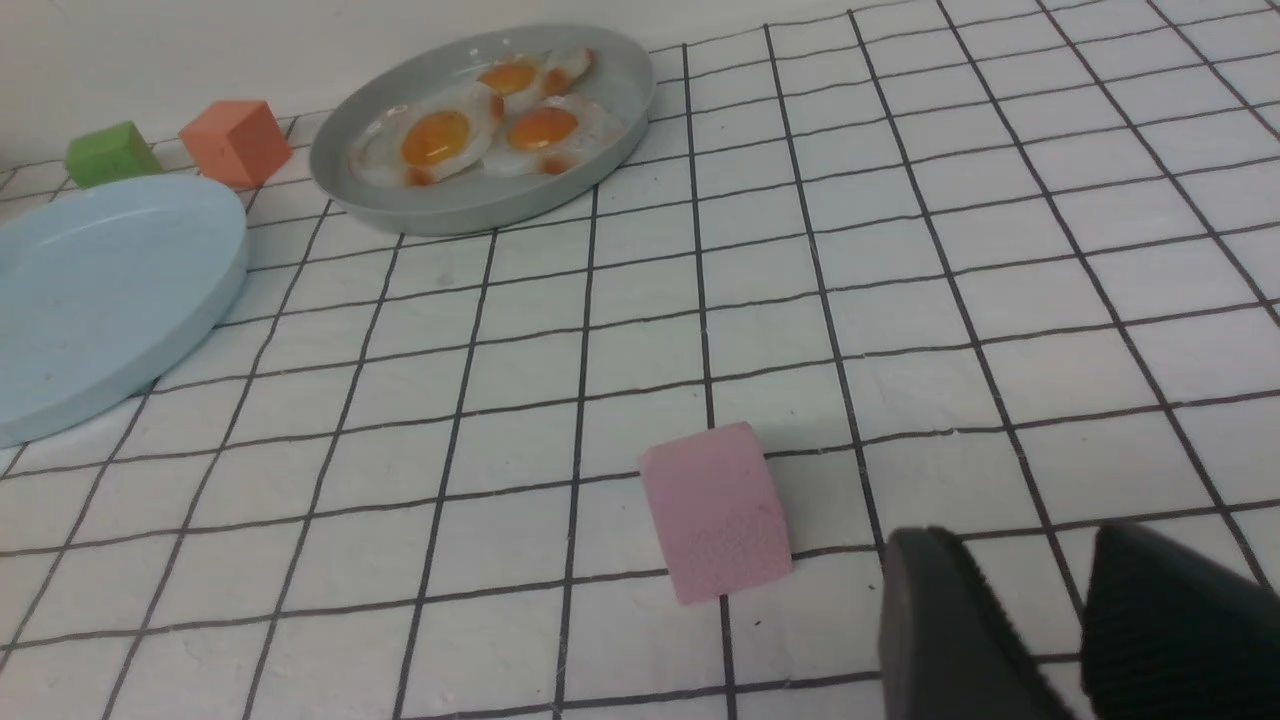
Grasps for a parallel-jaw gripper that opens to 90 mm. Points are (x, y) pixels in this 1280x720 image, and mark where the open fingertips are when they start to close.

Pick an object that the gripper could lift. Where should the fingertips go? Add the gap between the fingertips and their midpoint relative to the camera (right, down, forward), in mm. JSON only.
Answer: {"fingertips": [[628, 560], [811, 507]], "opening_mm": 57, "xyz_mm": [18, 48, 274]}

